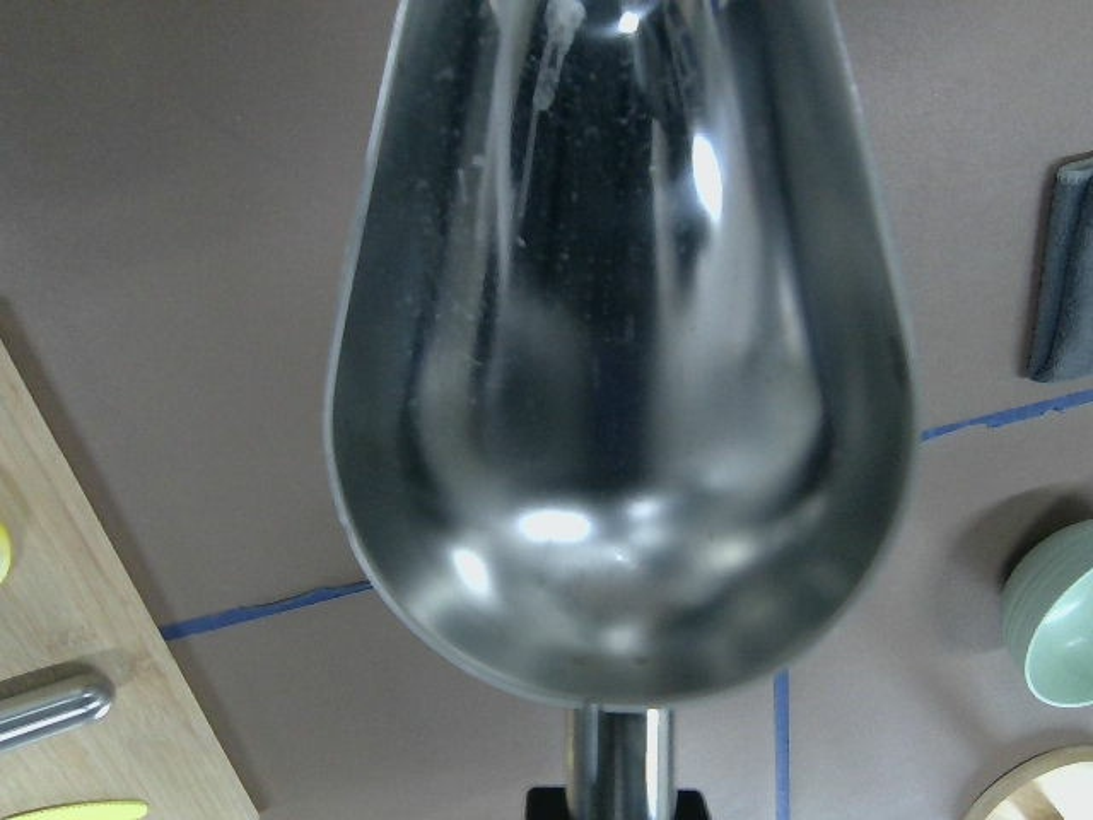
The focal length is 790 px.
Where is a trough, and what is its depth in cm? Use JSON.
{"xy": [625, 340], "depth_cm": 13.4}
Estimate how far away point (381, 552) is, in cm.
13.2
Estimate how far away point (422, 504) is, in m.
0.132
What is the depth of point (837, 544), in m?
0.135
